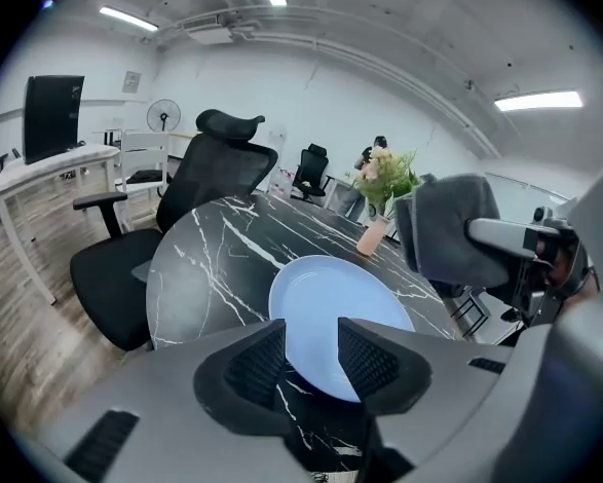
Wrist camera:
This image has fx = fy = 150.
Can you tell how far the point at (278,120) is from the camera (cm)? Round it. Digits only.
247
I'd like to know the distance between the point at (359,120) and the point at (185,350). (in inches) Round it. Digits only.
132
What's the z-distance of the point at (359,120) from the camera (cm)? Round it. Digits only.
229
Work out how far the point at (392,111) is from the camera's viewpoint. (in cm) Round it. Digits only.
207
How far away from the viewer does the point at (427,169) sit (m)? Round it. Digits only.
2.34
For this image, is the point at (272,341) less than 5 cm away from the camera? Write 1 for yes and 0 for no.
0
